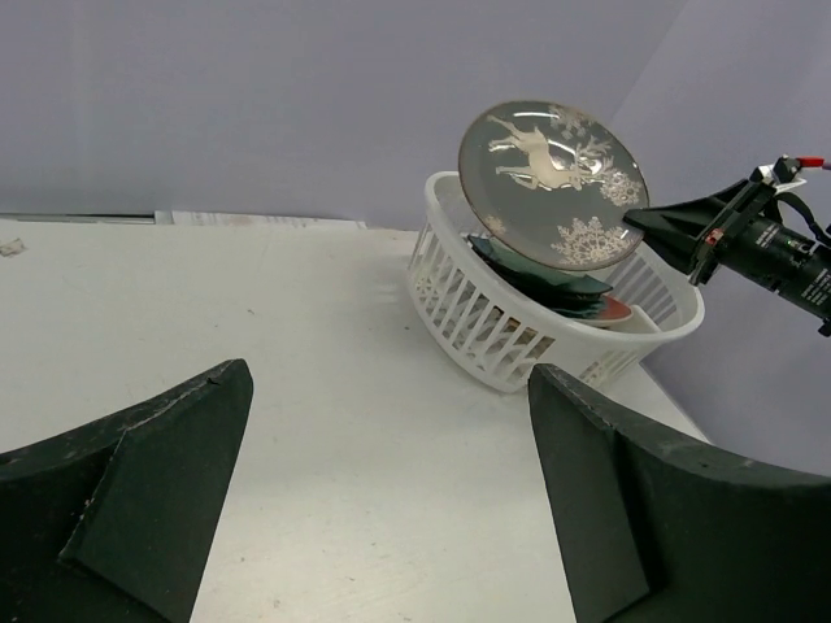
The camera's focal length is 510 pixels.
width of the patterned plate in scene = 21.2 cm
